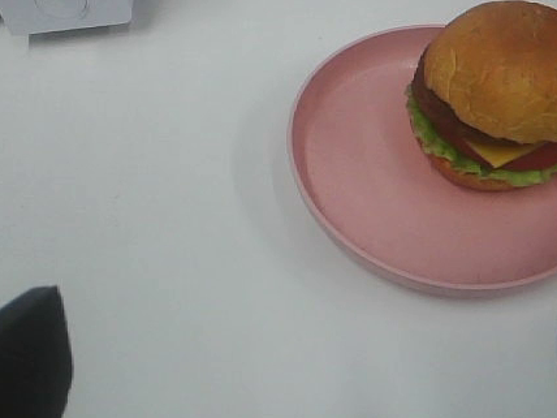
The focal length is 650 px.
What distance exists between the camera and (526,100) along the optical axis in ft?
1.128

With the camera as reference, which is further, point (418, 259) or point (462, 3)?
point (462, 3)

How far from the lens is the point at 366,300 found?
37.6 cm

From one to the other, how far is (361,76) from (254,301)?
184mm

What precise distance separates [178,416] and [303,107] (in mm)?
202

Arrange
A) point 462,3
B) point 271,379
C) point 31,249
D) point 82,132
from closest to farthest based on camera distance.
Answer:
point 271,379
point 31,249
point 82,132
point 462,3

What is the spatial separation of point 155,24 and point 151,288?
0.237 m

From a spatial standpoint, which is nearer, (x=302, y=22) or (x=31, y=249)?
(x=31, y=249)

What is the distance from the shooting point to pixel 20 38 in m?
0.519

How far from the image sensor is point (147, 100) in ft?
1.553

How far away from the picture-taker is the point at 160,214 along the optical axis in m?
0.418

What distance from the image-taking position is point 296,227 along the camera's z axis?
406 millimetres

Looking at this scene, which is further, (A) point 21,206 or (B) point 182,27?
(B) point 182,27

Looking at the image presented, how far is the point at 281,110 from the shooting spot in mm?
461

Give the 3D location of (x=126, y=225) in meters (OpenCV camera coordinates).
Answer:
(-0.095, 0.010, 0.414)

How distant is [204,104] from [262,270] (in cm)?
14.3

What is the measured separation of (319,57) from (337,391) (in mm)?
251

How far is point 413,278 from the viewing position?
1.165ft

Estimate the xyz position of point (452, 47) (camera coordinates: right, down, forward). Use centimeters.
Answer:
(10.1, -9.4, 36.9)

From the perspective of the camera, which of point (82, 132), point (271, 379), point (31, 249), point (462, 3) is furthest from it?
point (462, 3)

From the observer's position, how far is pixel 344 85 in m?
0.456

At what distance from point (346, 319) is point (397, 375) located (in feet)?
0.132

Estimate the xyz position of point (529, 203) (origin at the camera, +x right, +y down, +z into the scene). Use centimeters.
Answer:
(15.5, -0.3, 39.9)
